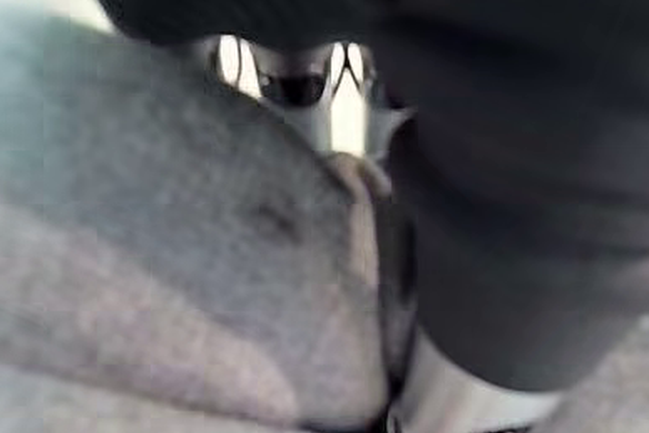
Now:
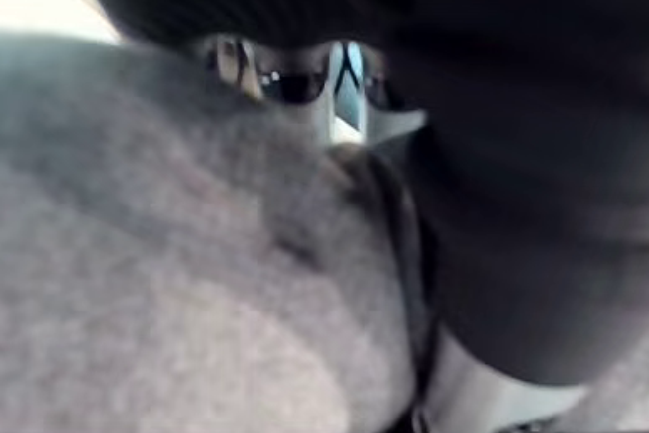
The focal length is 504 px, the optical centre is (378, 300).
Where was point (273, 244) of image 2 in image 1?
moved
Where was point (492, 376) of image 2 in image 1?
moved
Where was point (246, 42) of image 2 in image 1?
on the gripper
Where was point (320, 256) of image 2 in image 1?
moved
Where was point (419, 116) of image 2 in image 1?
on the gripper
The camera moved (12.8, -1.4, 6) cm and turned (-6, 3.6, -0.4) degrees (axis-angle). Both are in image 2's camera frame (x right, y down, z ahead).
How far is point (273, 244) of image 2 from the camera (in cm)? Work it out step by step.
Same point in image 1: it moved, so can't triangulate
Estimated depth ≈ 7.2 cm
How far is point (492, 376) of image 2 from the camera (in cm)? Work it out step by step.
Same point in image 1: it moved, so can't triangulate
Estimated depth ≈ 7.7 cm
